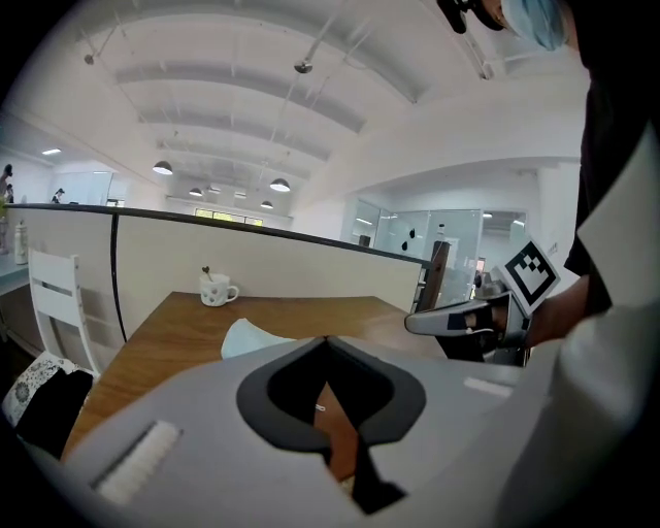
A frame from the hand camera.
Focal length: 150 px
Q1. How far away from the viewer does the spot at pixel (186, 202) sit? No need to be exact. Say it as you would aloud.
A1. Fourteen feet.

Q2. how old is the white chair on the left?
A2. Can't tell from a photo

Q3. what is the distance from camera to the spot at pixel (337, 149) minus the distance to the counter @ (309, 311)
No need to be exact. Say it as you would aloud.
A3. Ten feet.

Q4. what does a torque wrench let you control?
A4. How tightly a fastener is turned

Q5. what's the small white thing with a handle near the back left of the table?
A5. It's a white mug with dark markings on it.

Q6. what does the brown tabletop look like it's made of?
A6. Wood, or a wood-look laminate

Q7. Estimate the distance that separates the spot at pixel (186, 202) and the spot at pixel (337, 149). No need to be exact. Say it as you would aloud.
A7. Eighteen feet.

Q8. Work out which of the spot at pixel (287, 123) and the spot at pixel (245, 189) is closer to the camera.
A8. The spot at pixel (287, 123).

